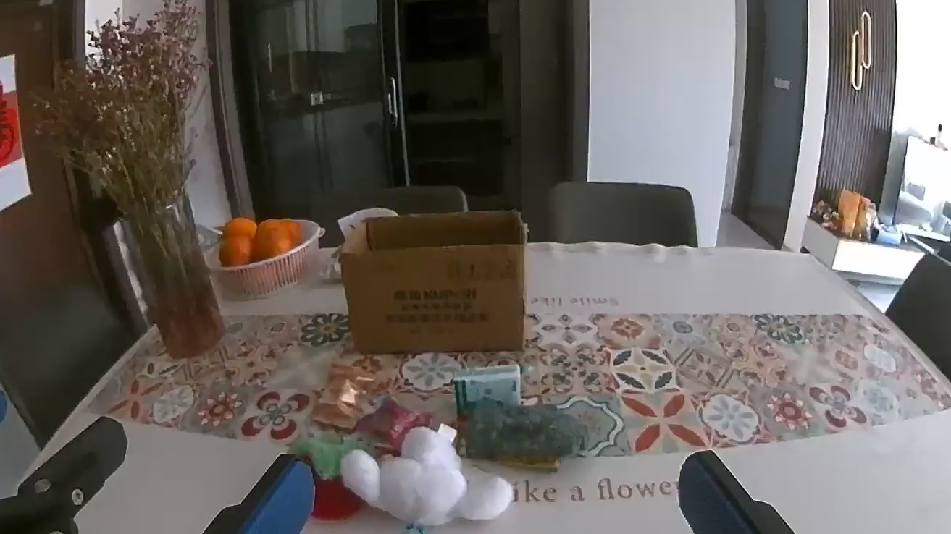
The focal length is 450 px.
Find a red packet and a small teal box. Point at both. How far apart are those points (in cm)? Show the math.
Red packet: at (390, 423), depth ~ 45.8 cm
Small teal box: at (488, 391), depth ~ 48.4 cm
Offset in the image plane ~ 10.9 cm
Depth offset = 48.4 - 45.8 = 2.6 cm
Distance = sqrt(offset in the image plane**2 + depth offset**2) = sqrt(10.9**2 + 2.6**2) = 11.2 cm
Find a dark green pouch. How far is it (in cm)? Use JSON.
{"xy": [524, 430], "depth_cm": 44.2}
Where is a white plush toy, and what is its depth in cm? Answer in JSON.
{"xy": [426, 477], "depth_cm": 36.5}
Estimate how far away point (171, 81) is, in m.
0.433
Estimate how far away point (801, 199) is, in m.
2.478
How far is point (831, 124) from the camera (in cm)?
203.9
